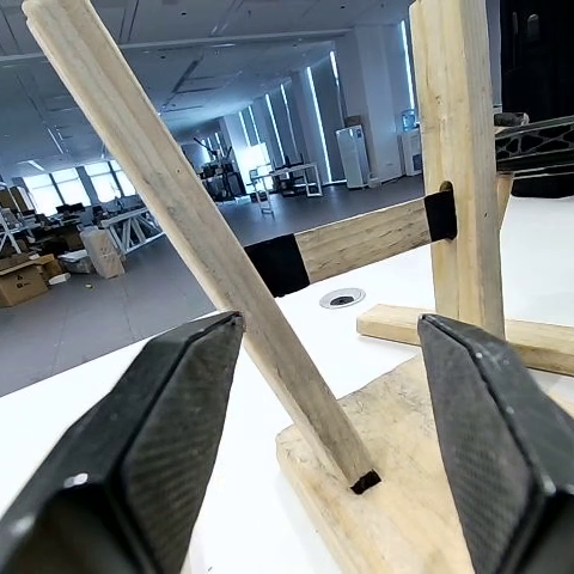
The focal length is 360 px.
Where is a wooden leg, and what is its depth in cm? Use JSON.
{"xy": [78, 44], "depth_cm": 12.2}
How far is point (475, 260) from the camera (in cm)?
19.3
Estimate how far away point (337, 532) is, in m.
0.15
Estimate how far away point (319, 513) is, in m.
0.16
